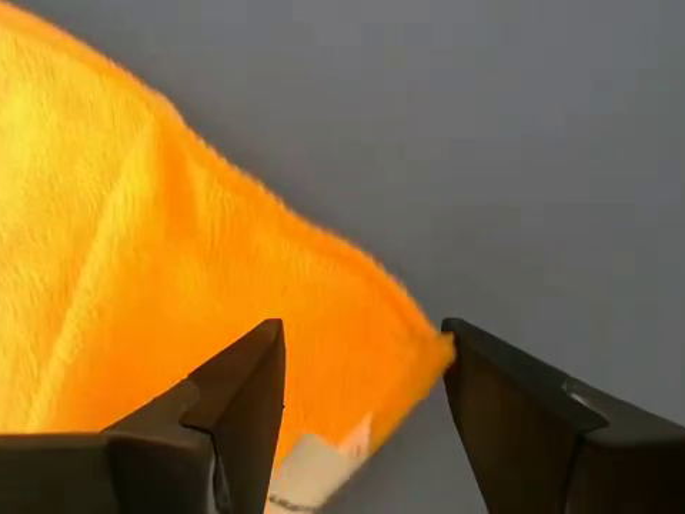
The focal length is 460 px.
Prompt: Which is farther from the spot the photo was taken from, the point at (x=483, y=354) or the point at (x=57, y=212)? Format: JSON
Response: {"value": "point at (x=57, y=212)"}

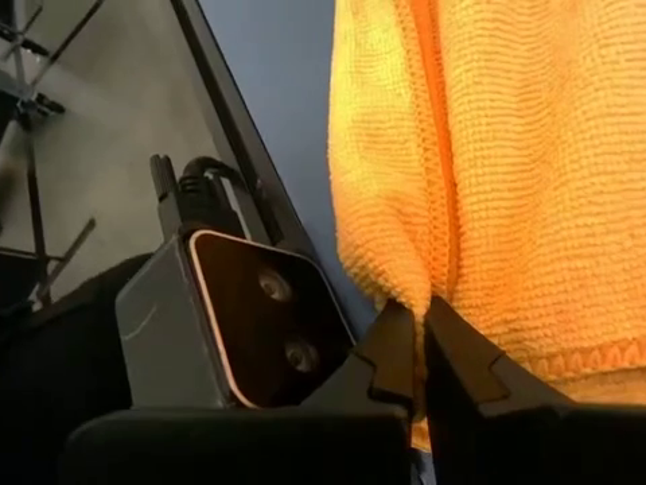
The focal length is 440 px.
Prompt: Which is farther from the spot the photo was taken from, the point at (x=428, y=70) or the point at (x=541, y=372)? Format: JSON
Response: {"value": "point at (x=428, y=70)"}

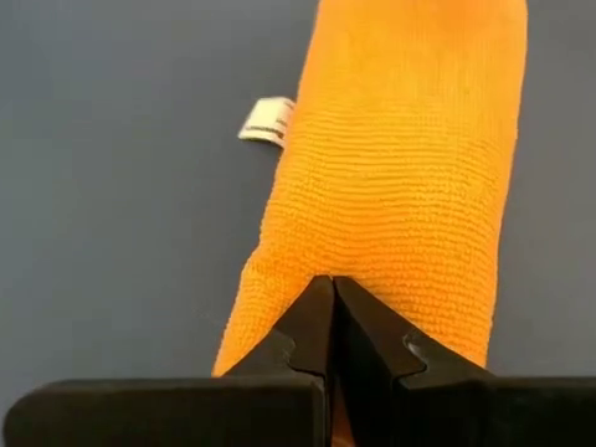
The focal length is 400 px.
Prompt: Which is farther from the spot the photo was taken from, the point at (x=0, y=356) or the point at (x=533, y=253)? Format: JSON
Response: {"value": "point at (x=533, y=253)"}

